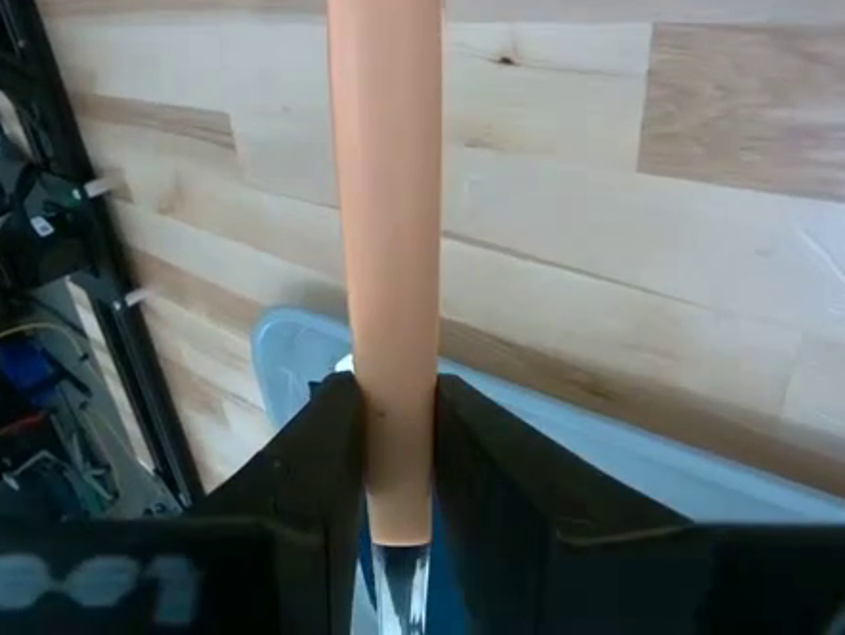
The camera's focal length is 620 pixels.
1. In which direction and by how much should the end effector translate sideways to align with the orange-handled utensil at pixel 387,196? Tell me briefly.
5 millimeters to the left, roughly.
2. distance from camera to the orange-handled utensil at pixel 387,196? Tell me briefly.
Looks like 82 millimeters.
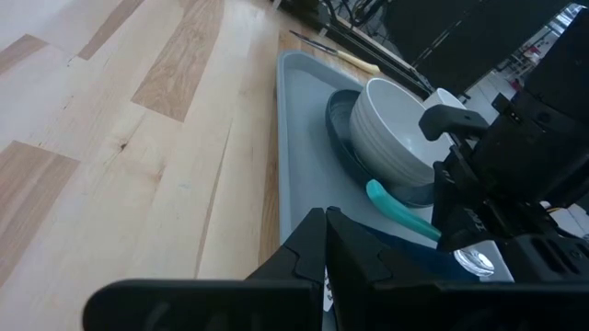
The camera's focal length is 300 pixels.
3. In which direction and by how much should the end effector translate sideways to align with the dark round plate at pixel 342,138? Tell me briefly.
48 millimeters to the right, roughly.
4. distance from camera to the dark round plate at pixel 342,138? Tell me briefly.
Looks like 374 millimeters.
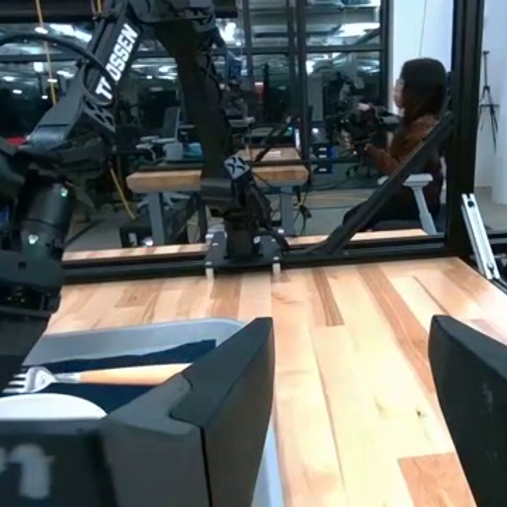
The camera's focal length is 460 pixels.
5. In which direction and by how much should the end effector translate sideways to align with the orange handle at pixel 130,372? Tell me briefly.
192 millimeters to the left, roughly.
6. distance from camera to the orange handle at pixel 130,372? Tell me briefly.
Looks like 446 millimeters.
